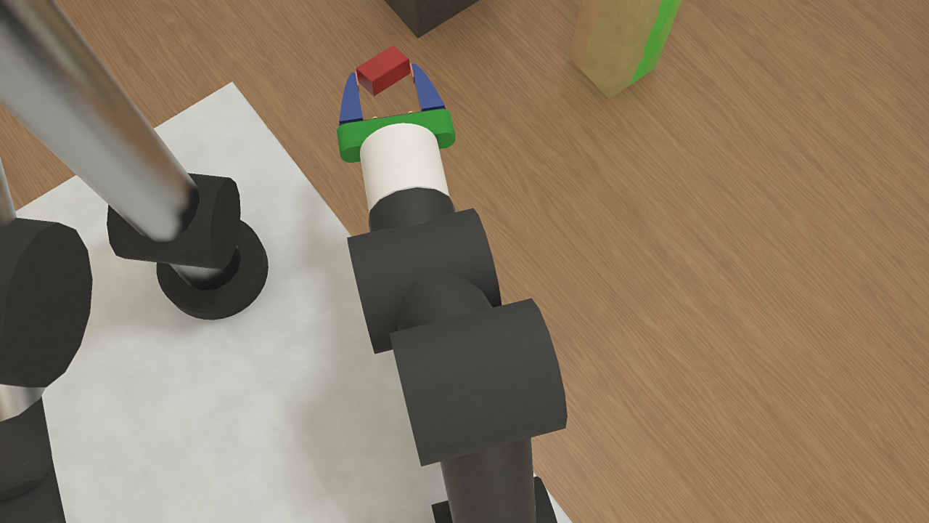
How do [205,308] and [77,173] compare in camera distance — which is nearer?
[77,173]

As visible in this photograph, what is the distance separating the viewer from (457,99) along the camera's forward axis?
2.061 m

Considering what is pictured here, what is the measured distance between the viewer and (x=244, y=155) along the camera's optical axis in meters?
1.064

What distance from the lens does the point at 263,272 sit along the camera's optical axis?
38.75 inches

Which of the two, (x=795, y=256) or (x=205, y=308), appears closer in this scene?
(x=205, y=308)

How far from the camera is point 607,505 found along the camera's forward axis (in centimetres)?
172.1

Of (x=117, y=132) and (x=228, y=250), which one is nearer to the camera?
(x=117, y=132)

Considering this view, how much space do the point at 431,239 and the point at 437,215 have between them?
0.039 m

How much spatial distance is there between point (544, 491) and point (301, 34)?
1.623 m

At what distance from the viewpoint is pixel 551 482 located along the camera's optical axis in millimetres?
1735

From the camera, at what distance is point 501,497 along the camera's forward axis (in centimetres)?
67.7

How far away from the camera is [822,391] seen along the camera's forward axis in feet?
5.943

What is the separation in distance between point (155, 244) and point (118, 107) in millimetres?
226

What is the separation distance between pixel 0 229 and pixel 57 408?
0.567m

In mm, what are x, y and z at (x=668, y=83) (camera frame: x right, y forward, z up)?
(509, 2086, 444)

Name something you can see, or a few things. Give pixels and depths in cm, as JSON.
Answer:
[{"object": "block", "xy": [383, 70], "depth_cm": 82.3}]

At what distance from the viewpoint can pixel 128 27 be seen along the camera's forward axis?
212.4 centimetres

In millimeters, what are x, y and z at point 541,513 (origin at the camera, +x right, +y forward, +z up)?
(72, 777, -234)
